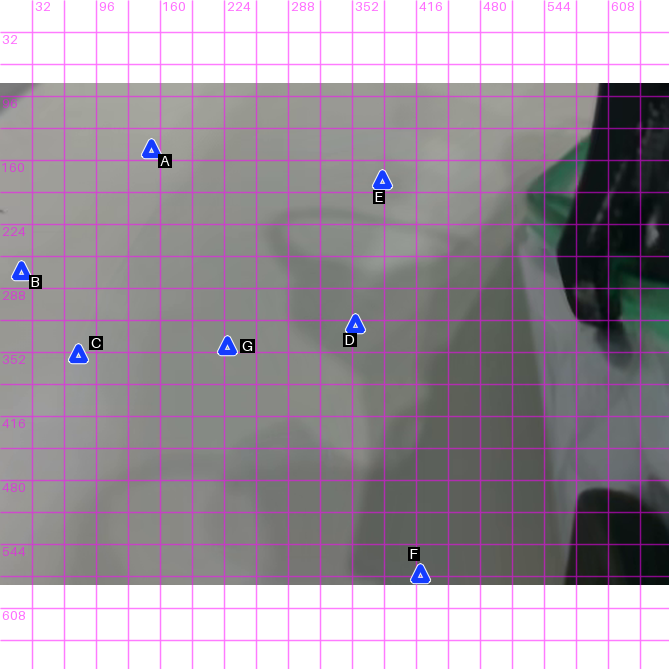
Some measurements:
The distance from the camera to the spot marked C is 25.6 centimeters.
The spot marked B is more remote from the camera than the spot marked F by 5.8 centimeters.
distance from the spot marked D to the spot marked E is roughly 8.2 centimeters
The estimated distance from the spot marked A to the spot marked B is 8.5 centimeters.
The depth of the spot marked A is 33.6 centimeters.
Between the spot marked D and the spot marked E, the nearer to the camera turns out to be the spot marked D.
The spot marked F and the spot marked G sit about 9.8 centimeters from each other.
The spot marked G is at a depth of 26.8 centimeters.
